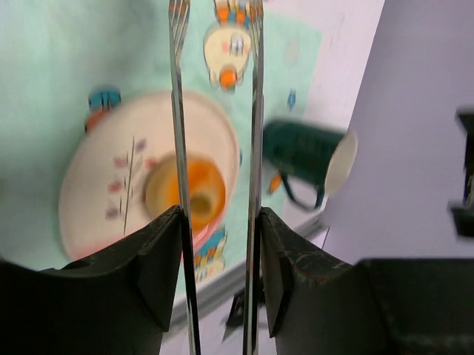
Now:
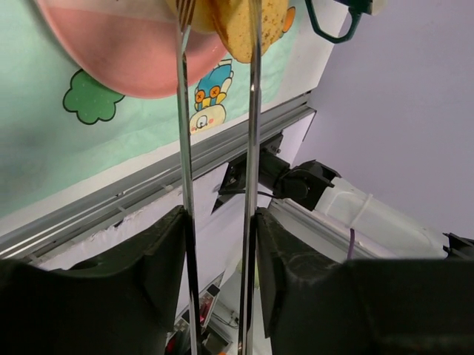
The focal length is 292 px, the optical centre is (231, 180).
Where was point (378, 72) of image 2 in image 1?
[380, 197]
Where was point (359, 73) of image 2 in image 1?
[362, 197]
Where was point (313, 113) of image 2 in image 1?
[326, 230]
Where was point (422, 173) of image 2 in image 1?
hidden
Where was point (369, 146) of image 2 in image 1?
hidden
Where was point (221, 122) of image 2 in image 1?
[220, 269]
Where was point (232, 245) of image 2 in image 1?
out of view
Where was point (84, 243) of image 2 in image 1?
out of view
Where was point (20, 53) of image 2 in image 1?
hidden
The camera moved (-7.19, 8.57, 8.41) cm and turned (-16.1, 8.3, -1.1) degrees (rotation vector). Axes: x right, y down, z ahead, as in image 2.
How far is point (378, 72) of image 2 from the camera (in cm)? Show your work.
Match in image 1: (380, 197)
Lens distortion: small
Corrected for the turn = (380, 197) rotated by (16.1, -8.3, 1.1) degrees = (333, 118)
Disparity in y = 118 - 72 = 46 px
Pixels from centre = 118 - 180 = -62 px
Depth = (focal length * move down - pixels from centre * move ahead) / disparity = (292 * 8.57 - (-62) * 8.41) / 46 = (2502.44 - (-521.42)) / 46 = 3023.86 / 46 = 65.7 cm
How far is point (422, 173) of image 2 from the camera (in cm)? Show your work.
Match in image 1: hidden, so can't triangulate
Depth ≈ 68.7 cm
